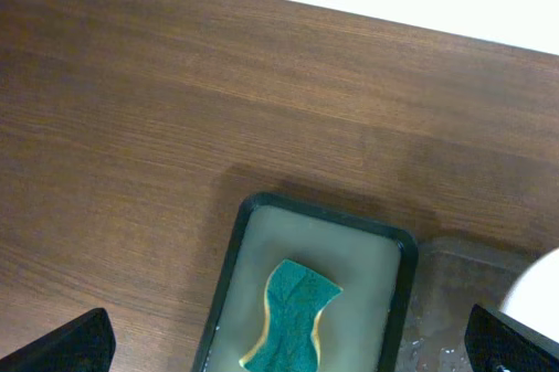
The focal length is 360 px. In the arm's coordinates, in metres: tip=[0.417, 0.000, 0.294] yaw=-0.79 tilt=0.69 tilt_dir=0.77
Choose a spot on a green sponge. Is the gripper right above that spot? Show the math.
Green sponge: pixel (283, 359)
Where the gripper would land: (288, 294)
Error right in the image: about -0.004 m
Error up in the image: about -0.061 m
Image right, in the arm's axes = (cos(yaw), sin(yaw)) = (cos(-0.79), sin(-0.79)) = (0.704, -0.710)
Image up, in the arm's axes = (-sin(yaw), cos(yaw)) = (0.710, 0.704)
Move = error right * image right + error up * image up = -0.004 * (0.704, -0.710) + (-0.061) * (0.710, 0.704) = (-0.046, -0.040) m
New position = tip + move = (0.417, 0.000) + (-0.046, -0.040) = (0.371, -0.040) m
Length of the move = sqrt((-0.046)^2 + (-0.040)^2) = 0.061 m
Lined up (within 0.02 m)? 0.061 >= 0.02, so no
